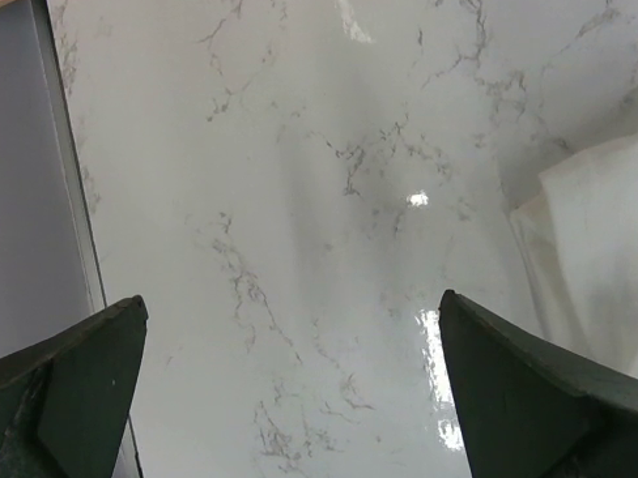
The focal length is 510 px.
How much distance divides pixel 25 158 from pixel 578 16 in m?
0.324

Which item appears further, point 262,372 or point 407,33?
point 262,372

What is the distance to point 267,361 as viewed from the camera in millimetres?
277

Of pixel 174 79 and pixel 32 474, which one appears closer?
pixel 32 474

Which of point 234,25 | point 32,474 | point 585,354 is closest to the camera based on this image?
point 32,474

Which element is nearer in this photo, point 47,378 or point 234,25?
point 47,378

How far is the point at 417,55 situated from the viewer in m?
0.239

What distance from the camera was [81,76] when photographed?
292 millimetres

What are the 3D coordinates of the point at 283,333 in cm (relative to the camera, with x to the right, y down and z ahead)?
(-1.9, 5.1, 27.3)

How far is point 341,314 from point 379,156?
0.267 feet

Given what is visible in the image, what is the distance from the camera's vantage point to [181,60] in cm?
27.3

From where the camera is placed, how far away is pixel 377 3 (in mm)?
242

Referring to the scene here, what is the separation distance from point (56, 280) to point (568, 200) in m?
0.309

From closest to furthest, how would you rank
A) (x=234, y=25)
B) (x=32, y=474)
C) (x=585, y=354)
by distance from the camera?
(x=32, y=474) → (x=585, y=354) → (x=234, y=25)

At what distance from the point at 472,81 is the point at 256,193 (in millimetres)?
117

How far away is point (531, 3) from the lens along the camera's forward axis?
223mm

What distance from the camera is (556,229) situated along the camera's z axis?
228 millimetres

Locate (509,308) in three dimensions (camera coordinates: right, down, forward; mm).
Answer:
(87, 32, 239)

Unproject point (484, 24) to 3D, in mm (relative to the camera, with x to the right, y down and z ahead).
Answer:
(73, -95, 229)

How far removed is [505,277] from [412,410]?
0.081m

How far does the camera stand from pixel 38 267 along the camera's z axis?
12.82 inches

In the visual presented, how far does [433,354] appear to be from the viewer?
251 millimetres

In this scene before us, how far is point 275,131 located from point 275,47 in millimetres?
42
